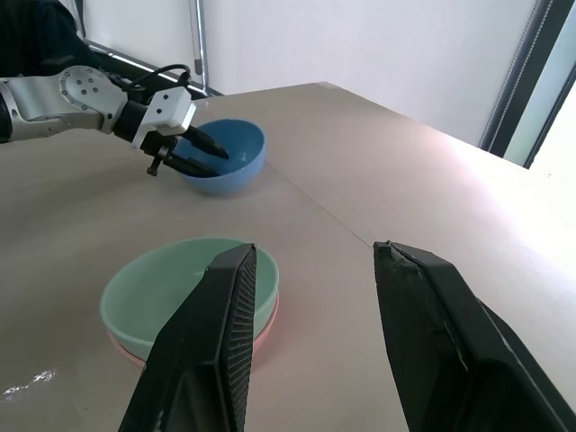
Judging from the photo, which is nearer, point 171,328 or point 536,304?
point 171,328

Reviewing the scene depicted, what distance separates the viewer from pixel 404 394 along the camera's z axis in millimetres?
75

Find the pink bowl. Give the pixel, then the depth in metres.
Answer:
(267, 327), 0.292 metres

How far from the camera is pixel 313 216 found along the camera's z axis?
45.4 centimetres

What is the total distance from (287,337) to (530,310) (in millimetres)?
249

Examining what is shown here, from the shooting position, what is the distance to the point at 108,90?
0.385 meters

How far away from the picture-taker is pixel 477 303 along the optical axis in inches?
2.60

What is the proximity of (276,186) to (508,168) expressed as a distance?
41.1 cm

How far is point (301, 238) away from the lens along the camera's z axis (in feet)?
1.369

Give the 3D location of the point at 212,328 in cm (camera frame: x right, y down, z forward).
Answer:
(-1.2, 2.0, 6.2)

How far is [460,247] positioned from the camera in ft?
1.386

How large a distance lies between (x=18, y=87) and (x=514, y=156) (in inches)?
38.60

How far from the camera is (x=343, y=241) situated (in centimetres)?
42.0

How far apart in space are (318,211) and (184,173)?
17.8cm

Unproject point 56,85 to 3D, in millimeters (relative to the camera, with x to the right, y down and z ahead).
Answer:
(-234, -136, 362)

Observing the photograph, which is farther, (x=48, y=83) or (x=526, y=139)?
(x=526, y=139)

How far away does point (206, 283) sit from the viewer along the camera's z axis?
7.4 cm

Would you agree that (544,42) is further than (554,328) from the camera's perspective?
Yes
